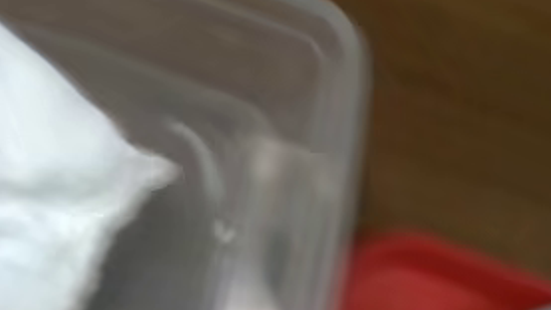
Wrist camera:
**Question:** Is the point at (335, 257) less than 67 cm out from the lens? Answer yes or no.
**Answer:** yes

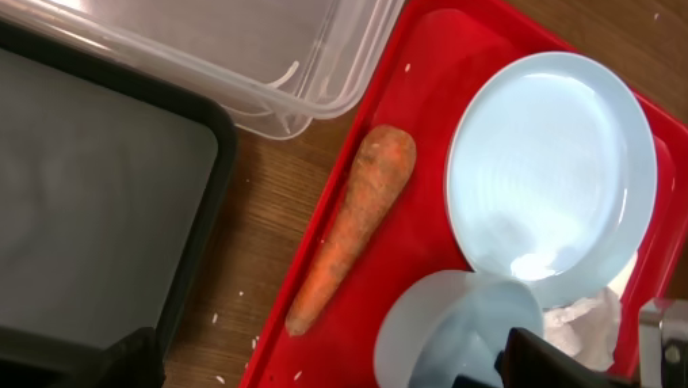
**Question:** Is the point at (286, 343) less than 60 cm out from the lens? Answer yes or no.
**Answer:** yes

